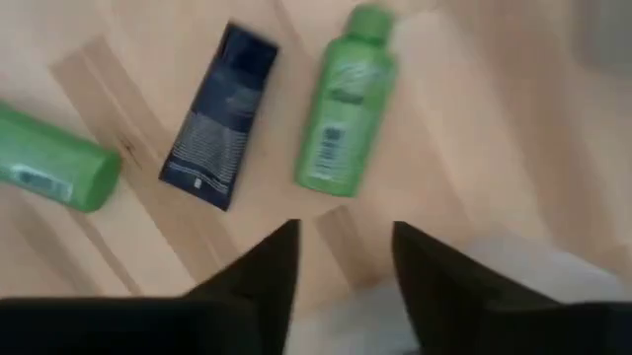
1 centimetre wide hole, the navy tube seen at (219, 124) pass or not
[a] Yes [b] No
b
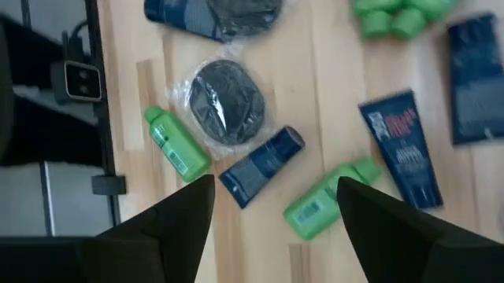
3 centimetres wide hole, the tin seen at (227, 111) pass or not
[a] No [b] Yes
a
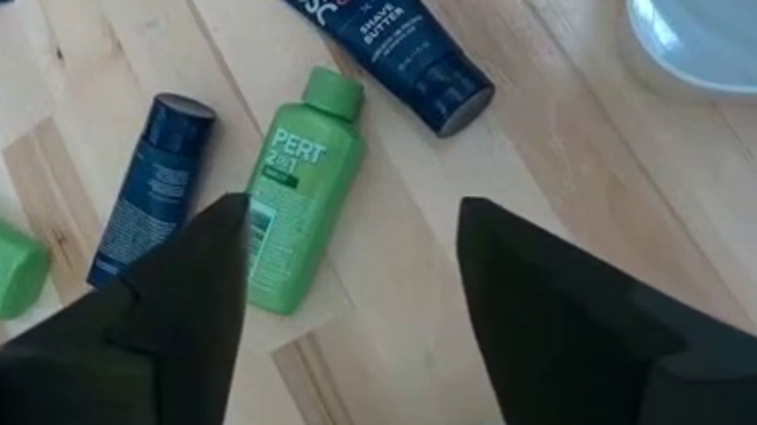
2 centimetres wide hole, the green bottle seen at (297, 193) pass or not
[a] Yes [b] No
b
